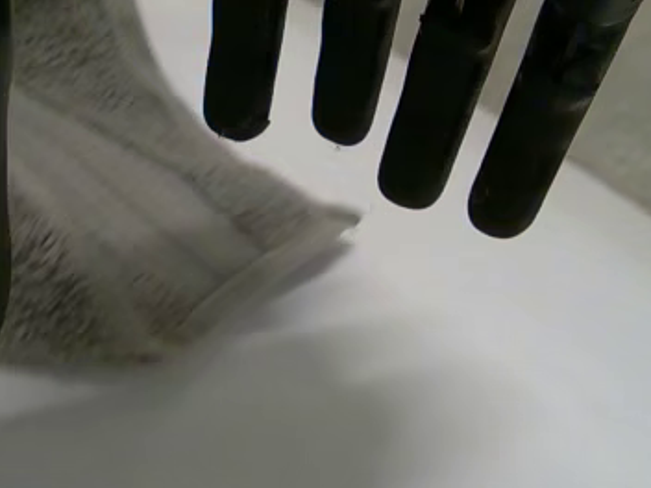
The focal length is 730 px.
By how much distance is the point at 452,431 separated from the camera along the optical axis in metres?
0.208

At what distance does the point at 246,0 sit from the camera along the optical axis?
0.146m

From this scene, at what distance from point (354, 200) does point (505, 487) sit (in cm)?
15.9

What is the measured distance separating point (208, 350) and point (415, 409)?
62 millimetres

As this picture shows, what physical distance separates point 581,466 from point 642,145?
1.460 feet

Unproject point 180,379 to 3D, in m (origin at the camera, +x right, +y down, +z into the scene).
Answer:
(-0.036, 0.034, 0.176)

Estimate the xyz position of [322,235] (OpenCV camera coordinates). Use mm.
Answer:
(-2, -3, 266)

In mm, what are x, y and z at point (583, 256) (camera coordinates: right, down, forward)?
(137, 7, 408)

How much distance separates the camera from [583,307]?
33.6 cm

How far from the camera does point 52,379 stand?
0.157 m

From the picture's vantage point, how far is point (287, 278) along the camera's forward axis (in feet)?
0.784

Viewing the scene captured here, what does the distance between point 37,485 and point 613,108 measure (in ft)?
1.918

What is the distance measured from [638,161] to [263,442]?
520 mm

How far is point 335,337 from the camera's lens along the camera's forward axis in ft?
0.731

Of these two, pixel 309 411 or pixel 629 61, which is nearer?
pixel 309 411

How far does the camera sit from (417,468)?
0.188 meters

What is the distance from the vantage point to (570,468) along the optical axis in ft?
0.712

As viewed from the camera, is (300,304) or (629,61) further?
(629,61)

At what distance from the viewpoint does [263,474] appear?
0.533ft
